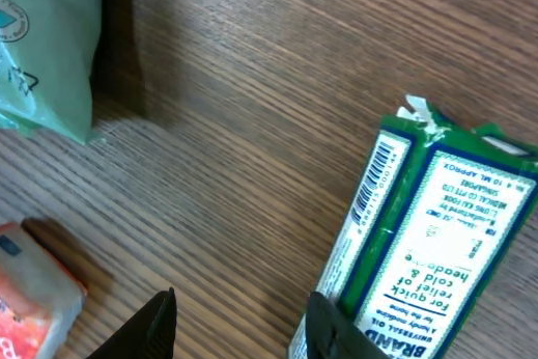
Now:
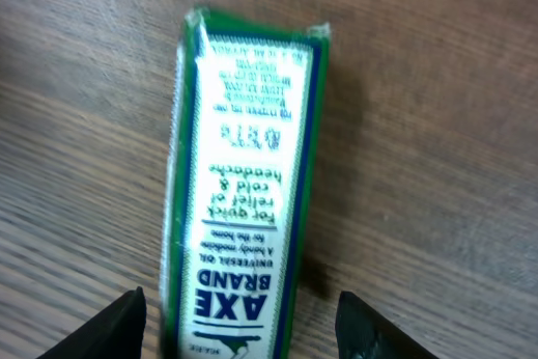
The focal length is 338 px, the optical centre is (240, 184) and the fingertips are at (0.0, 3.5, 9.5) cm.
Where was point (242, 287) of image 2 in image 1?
[400, 351]
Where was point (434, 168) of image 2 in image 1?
out of view
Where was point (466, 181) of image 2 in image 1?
out of view
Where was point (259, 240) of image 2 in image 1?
[428, 321]
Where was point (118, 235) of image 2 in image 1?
[271, 260]
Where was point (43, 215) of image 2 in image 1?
[206, 229]
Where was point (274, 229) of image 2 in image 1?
[443, 316]
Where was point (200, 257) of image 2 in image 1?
[372, 320]
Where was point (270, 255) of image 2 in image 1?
[432, 334]
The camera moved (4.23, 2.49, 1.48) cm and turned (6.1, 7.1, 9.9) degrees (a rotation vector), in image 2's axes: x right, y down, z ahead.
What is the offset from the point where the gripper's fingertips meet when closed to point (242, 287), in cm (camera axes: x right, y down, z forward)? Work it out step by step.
Same point in image 1: (400, 351)
Lens distortion: small
Without the rotation = (400, 351) rotated by (-6.1, -7.1, -9.9) degrees = (387, 360)
Parallax in x = 387 - 242 = 145 px
Pixels from centre = 387 - 240 = 147 px
Depth = (focal length * move right - pixels from centre * move ahead) / parallax = (338 * 4.23 - 147 * 1.48) / 145 = (1429.74 - 217.56) / 145 = 1212.18 / 145 = 8.4 cm
Right of the camera = (x - centre x) * depth / focal length = (242 - 240) * 8.4 / 338 = 0.0 cm
Down from the camera = (y - centre y) * depth / focal length = (287 - 184) * 8.4 / 338 = 2.6 cm
From the fingertips = (right, down, depth) - fingertips = (0.0, 2.6, 8.4) - (0.0, 3.5, 9.5) = (0.0, -0.9, -1.1) cm
Is that point where the fingertips would close? maybe
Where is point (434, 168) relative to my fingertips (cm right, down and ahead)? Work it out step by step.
Same point in image 1: out of view, so can't triangulate
Depth ≈ 9.4 cm
Right of the camera = (x - centre x) * depth / focal length = (434 - 240) * 9.4 / 338 = 5.4 cm
Down from the camera = (y - centre y) * depth / focal length = (168 - 184) * 9.4 / 338 = -0.4 cm
From the fingertips = (right, down, depth) - fingertips = (5.4, -0.4, 9.4) - (0.0, 3.5, 9.5) = (5.4, -3.9, -0.1) cm
Is that point where the fingertips would close? no
